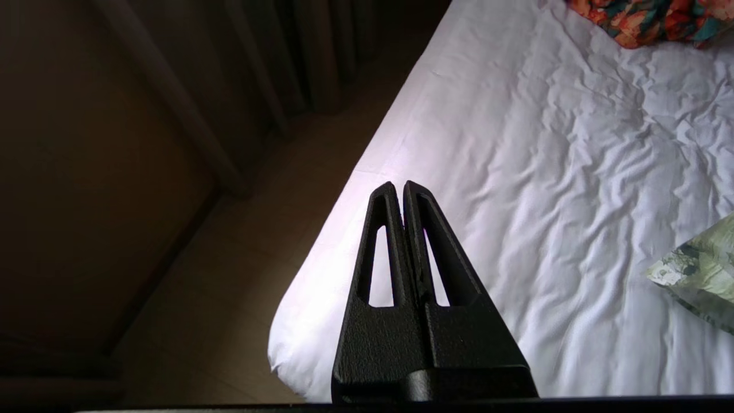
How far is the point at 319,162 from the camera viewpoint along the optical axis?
4.829 feet

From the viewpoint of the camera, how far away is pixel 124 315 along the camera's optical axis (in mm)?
1138

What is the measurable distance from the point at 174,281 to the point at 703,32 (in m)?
1.577

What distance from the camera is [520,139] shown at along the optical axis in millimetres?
710

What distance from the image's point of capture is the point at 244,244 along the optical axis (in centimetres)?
132.0

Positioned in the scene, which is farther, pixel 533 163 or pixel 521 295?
pixel 533 163

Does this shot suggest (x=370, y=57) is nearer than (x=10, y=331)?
No

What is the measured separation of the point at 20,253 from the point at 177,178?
0.442m

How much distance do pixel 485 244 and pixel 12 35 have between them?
903mm

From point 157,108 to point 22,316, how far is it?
58.9 cm

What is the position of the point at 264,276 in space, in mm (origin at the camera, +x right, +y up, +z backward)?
(-350, -222, -1258)

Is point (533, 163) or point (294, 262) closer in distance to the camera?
point (533, 163)

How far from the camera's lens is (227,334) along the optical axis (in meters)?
1.172

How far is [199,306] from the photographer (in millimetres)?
1219

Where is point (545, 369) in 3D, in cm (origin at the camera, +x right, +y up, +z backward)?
(25.3, -22.3, -51.3)

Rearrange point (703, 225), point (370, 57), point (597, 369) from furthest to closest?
point (370, 57), point (703, 225), point (597, 369)

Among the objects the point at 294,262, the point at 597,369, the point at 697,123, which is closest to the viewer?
the point at 597,369

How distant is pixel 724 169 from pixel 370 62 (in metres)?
1.388

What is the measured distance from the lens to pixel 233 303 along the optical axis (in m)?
1.216

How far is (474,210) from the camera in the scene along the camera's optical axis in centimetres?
64.2

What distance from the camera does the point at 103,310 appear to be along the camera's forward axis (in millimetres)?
1048

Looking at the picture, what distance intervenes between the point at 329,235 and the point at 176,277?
0.889 metres

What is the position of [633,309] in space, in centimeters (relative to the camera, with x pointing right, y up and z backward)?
(40.2, -14.7, -54.4)
